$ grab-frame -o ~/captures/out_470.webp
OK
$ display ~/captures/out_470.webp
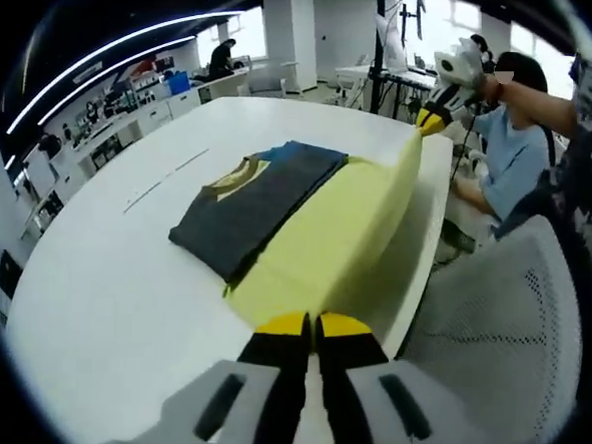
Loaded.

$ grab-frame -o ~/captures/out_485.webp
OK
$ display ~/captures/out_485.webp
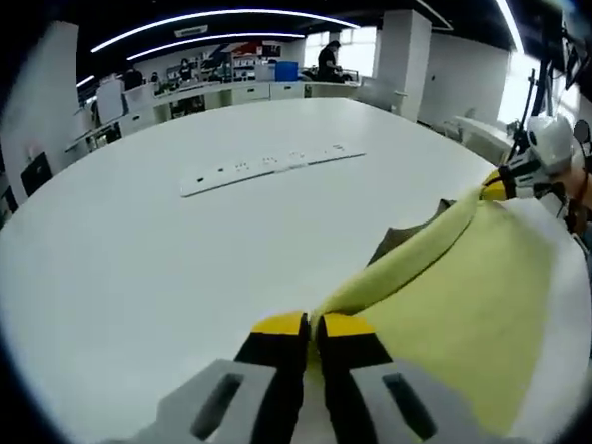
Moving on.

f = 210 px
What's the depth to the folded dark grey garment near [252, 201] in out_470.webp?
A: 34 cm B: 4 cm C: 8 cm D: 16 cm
A
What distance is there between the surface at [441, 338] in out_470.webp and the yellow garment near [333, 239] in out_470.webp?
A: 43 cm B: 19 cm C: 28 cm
B
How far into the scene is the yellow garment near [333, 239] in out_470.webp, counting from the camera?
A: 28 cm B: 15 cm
A
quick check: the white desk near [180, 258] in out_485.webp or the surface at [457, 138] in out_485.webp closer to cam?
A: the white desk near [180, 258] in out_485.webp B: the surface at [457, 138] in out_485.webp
A
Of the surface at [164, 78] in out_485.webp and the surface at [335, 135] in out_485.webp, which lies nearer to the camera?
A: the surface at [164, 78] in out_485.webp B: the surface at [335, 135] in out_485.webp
B
